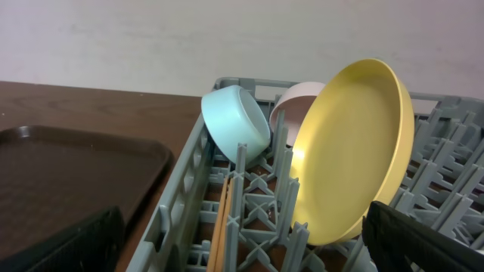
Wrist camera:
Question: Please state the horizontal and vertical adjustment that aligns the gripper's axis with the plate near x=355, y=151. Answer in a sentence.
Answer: Go 4.4 inches to the right and 1.6 inches down.

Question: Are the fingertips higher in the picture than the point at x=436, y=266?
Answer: Yes.

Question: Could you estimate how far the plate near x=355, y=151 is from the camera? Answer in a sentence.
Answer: Its depth is about 9.3 inches.

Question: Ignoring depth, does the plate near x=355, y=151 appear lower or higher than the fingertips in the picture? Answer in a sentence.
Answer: The plate near x=355, y=151 is higher in the picture.

